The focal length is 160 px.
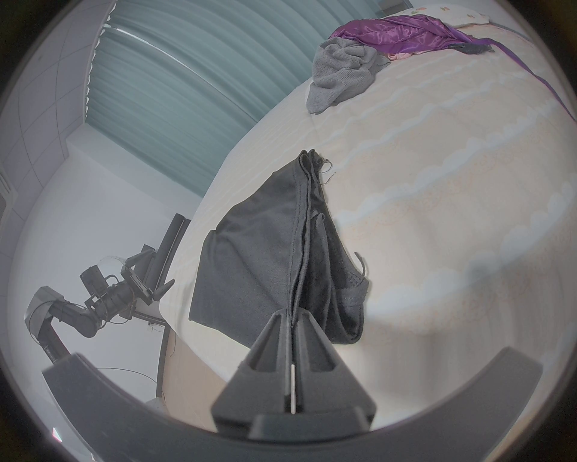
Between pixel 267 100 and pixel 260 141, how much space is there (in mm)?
1100

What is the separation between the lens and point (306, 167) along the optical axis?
0.182 meters

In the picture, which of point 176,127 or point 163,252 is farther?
point 163,252

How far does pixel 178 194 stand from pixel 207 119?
134.8 cm

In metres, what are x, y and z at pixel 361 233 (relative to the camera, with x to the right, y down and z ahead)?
(0.059, 0.002, 0.118)

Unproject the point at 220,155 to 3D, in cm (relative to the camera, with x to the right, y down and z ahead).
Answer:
(-85.8, -96.0, 176.3)

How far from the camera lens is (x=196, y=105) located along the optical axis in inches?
47.46

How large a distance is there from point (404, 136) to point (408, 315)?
16.3cm

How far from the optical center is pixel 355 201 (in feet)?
0.444

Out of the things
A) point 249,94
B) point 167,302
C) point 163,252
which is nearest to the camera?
point 167,302

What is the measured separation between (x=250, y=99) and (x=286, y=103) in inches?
32.76

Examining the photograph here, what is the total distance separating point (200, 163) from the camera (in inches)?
73.68

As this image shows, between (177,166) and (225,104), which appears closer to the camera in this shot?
(225,104)

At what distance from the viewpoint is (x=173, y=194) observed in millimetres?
2093

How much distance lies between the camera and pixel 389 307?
0.260ft

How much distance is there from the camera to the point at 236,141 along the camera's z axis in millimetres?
1596

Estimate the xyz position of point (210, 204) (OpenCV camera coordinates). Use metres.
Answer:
(-0.341, -0.115, 0.637)

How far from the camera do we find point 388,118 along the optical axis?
0.145 m

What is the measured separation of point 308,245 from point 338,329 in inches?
2.47

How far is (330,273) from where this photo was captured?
10.4 cm

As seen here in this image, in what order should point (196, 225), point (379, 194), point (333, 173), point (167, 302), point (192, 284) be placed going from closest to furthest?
1. point (379, 194)
2. point (333, 173)
3. point (192, 284)
4. point (167, 302)
5. point (196, 225)

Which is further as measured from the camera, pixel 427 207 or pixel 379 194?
pixel 379 194

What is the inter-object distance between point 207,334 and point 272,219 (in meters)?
0.205
